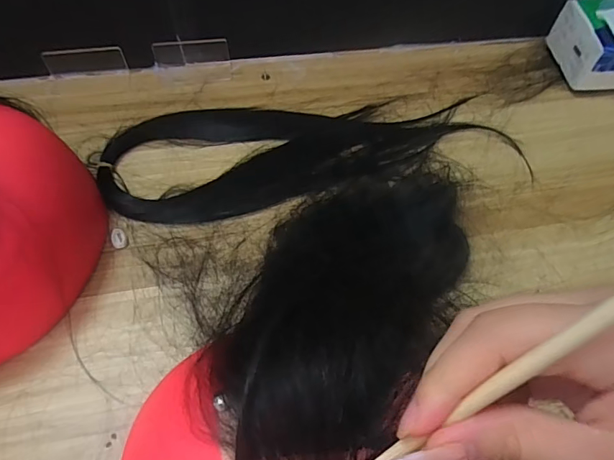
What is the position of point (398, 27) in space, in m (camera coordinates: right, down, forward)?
(0.138, -0.305, 0.654)

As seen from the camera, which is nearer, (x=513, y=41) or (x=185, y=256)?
(x=185, y=256)

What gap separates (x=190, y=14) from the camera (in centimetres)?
69.5

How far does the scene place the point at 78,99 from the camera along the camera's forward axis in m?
0.459

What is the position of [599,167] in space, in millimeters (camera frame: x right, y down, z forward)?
(284, -61, 423)

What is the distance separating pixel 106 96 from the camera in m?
0.465

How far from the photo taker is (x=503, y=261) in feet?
1.161

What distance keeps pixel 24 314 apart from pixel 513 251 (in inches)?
14.66

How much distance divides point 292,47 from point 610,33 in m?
0.457

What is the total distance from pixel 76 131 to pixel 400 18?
478 mm

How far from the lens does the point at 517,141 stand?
44.2 centimetres

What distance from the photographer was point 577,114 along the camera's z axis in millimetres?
466

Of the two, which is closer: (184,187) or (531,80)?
(184,187)

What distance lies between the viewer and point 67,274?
0.315 metres

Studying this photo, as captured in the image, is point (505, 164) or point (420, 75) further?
point (420, 75)

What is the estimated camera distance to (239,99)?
0.463 m

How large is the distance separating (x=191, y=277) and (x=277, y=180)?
119 millimetres

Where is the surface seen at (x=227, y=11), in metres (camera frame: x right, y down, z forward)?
(-0.129, -0.355, 0.703)

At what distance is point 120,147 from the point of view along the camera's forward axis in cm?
41.8

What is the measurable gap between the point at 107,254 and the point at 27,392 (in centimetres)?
11.4

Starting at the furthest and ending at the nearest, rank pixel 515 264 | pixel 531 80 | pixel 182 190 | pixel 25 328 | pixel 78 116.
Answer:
pixel 531 80 > pixel 78 116 > pixel 182 190 > pixel 515 264 > pixel 25 328

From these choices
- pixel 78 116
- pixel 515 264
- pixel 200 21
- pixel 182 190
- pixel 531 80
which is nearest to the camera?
pixel 515 264

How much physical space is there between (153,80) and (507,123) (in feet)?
1.263
